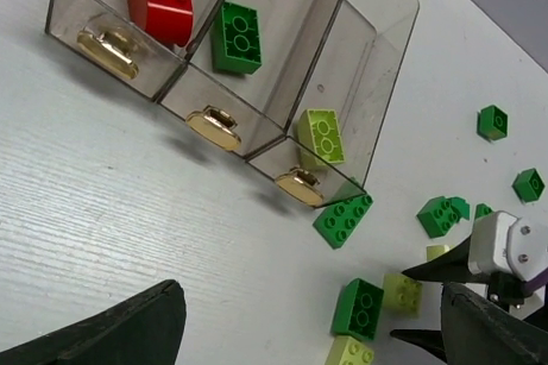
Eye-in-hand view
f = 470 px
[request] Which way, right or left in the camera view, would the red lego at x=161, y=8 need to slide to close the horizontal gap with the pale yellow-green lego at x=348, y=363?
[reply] right
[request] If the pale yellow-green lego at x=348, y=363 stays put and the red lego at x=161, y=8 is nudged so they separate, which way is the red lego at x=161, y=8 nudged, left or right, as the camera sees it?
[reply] left
